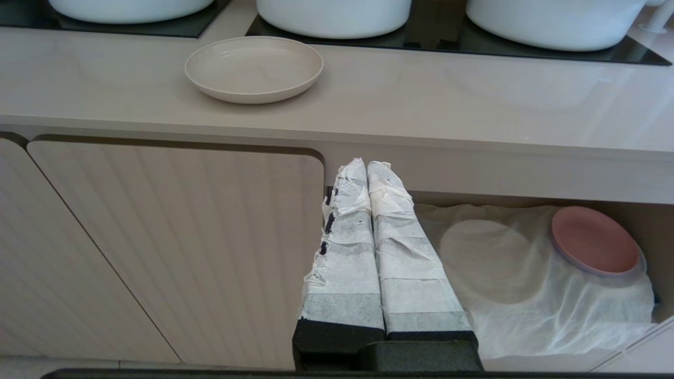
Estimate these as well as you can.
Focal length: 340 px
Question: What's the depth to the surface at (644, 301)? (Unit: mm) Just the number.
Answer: 786

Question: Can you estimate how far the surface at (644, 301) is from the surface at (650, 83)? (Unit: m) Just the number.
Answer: 0.510

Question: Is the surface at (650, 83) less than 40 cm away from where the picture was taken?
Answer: no

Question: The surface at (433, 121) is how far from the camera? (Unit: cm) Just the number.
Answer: 46.0

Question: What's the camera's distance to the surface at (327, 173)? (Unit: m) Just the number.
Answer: 0.477

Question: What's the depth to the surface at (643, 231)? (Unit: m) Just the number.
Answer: 0.846

